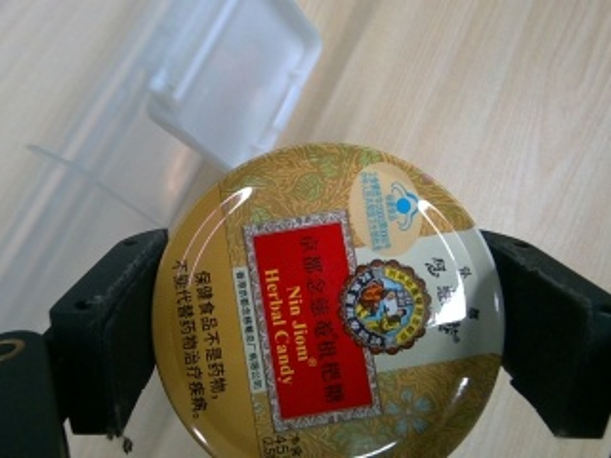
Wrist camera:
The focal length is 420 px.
Need depth of pixel (289, 193) from the camera. Measure in inches. Leave out the unit.
3.1

What distance is pixel (308, 365) from the camera at? Measure in inches. Leave out the unit.
3.0

Work out how far pixel (390, 94) is from pixel (310, 327). Measure in inches. Leave out the unit.
7.2

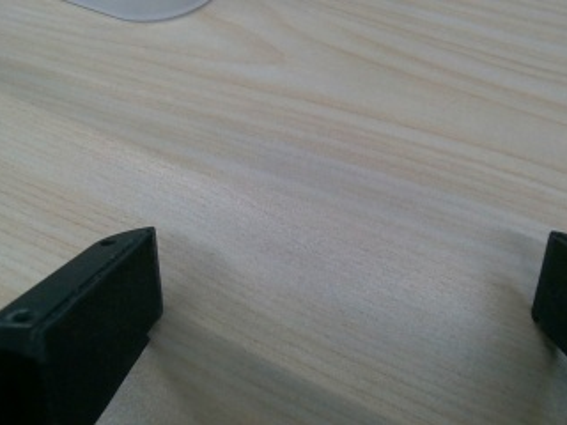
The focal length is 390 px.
Need depth of pixel (325, 128) from the camera. Measure in inches. Leave out the unit.
6.4

What distance is pixel (156, 289) from the camera at? Measure in inches. Leave out the unit.
3.8

Work out how far pixel (133, 273) is from pixel (357, 222). Measure in inches. Leave out the unit.
3.3

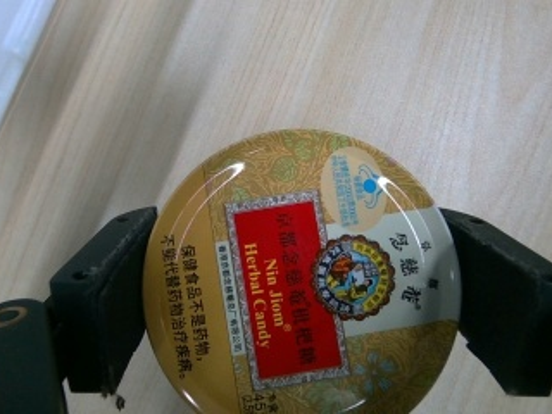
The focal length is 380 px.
Need depth of pixel (526, 319) from the camera. Measure in inches. Leave out the unit.
2.7

What distance is pixel (35, 73) from the camera at? Measure in inches. Leave out the unit.
5.1

Work out how far pixel (223, 382) is from pixel (526, 319). Measure in inches. Leave out the unit.
2.2

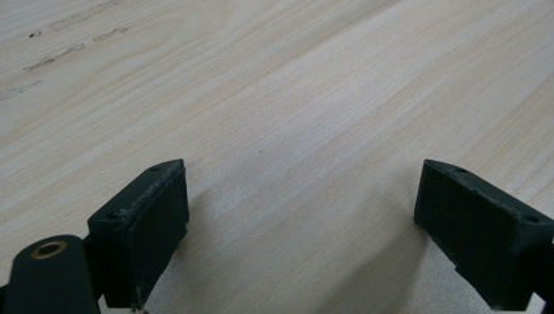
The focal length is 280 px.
Need depth of pixel (448, 16) from the camera. Measure in inches. Leave out the unit.
6.2

What distance is pixel (290, 117) from the camera at? Measure in inches. Leave out the unit.
4.9

Work out how far pixel (448, 16) is from pixel (265, 145). Measure in inches. Leave out the unit.
5.1

